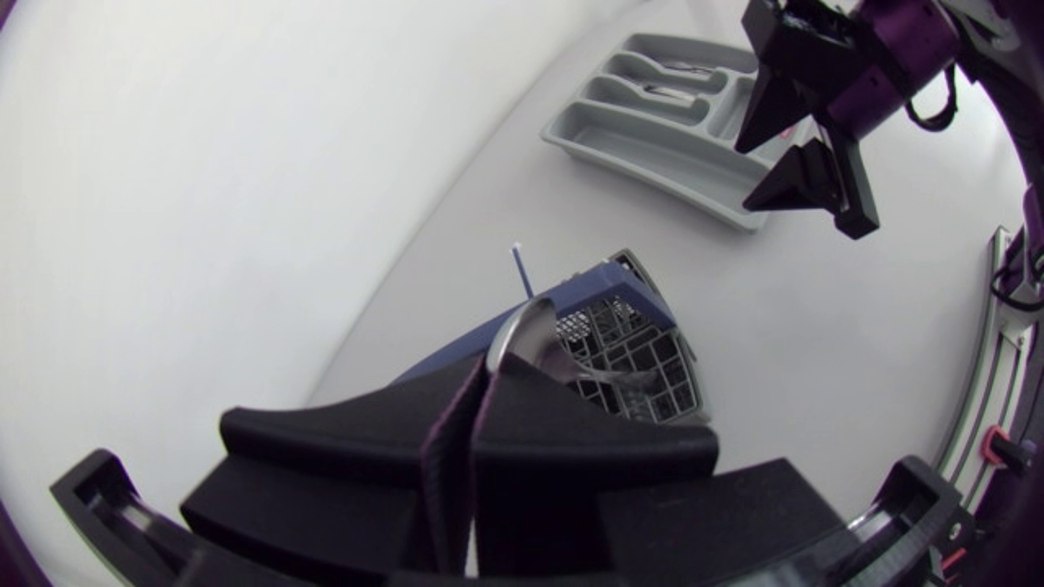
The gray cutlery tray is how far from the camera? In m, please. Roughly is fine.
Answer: 0.48 meters
